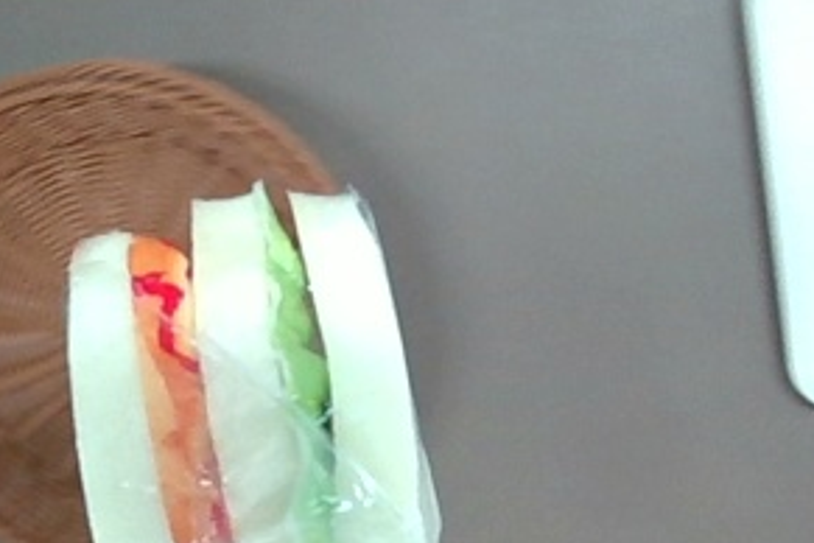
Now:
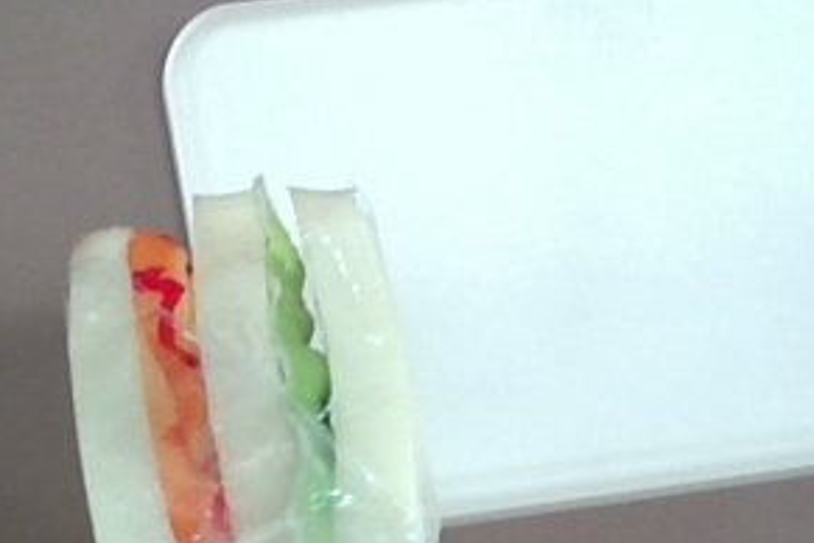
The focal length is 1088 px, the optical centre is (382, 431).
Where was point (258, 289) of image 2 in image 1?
moved
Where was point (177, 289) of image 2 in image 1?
moved
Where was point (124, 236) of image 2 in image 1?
moved
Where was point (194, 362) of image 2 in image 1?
moved
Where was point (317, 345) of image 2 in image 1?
moved
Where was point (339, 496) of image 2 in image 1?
moved
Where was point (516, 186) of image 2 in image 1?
out of view
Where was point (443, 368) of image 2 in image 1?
out of view
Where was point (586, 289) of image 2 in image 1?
out of view
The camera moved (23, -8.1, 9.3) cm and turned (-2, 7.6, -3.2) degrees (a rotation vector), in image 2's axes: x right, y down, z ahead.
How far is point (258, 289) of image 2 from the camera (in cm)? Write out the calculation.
Match in image 1: it moved, so can't triangulate
Estimated depth ≈ 16.8 cm
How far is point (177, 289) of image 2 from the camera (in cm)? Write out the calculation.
Match in image 1: it moved, so can't triangulate
Estimated depth ≈ 17.0 cm
